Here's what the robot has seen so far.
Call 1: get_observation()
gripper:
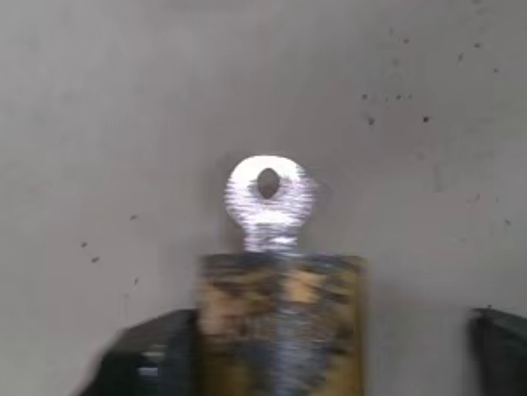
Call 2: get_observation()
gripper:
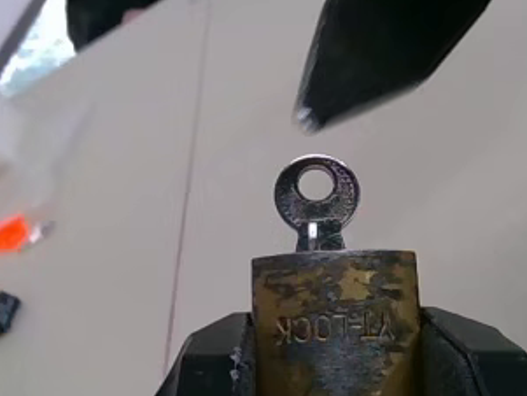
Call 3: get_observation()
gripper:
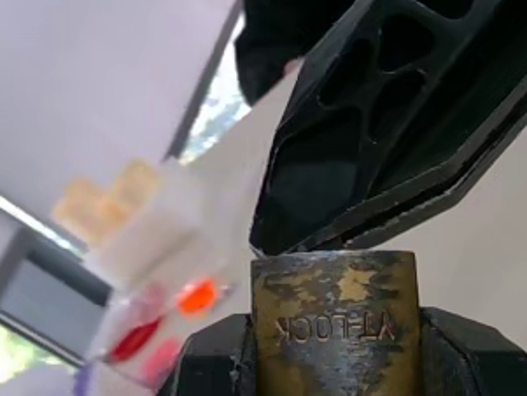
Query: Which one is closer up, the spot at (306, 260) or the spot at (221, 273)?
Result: The spot at (306, 260)
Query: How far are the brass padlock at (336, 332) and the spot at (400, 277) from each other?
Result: Approx. 11 mm
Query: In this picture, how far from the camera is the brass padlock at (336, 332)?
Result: Approx. 93 mm
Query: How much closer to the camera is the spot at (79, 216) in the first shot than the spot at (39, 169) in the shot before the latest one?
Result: 480 mm
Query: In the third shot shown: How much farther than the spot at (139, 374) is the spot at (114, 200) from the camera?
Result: Approx. 146 mm
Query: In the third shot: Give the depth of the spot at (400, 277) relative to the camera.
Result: Approx. 93 mm
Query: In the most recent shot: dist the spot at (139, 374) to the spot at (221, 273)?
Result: Approx. 103 mm
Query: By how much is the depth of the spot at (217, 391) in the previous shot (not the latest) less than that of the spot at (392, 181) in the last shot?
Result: 29 mm
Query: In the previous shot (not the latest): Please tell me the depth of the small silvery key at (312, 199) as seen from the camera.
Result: Approx. 106 mm
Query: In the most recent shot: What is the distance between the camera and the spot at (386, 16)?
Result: Approx. 102 mm
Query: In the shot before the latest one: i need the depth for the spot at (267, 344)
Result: Approx. 96 mm
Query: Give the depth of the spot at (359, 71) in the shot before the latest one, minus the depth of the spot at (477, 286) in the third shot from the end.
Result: 45 mm
